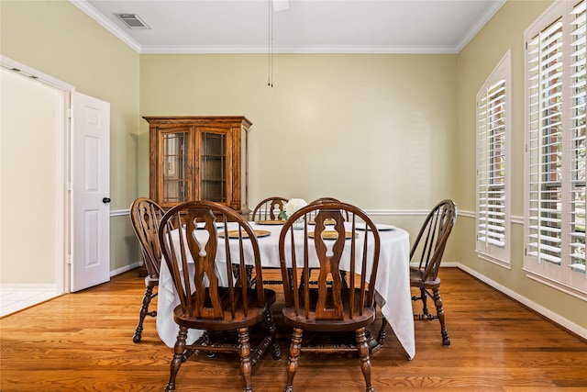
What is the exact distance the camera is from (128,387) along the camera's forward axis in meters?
1.75

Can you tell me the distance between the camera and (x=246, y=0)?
346 centimetres

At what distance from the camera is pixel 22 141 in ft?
11.9

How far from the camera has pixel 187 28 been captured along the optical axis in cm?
407

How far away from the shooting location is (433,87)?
4520mm

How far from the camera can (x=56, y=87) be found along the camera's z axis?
10.7ft

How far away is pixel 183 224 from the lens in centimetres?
391

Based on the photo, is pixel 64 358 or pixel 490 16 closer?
pixel 64 358

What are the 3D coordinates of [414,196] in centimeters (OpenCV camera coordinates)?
(158, 0, 454)

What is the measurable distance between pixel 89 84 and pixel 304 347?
11.7ft

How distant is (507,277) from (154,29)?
4.64 m

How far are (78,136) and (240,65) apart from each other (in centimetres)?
215

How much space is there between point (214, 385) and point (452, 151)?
4017mm

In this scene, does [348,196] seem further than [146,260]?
Yes

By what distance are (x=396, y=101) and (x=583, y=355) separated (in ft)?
10.9

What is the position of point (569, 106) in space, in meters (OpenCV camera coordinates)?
(1.92, -0.62, 2.42)

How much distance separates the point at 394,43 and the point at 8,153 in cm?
459

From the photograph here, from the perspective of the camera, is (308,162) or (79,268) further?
(308,162)

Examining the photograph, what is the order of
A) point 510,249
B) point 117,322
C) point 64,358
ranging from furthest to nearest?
point 510,249
point 117,322
point 64,358

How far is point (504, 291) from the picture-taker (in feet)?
10.8

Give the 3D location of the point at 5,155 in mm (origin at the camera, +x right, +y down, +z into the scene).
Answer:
(-3027, -425, 3650)

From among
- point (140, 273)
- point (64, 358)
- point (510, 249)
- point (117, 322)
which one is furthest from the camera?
point (140, 273)

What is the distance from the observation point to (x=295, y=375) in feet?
6.06
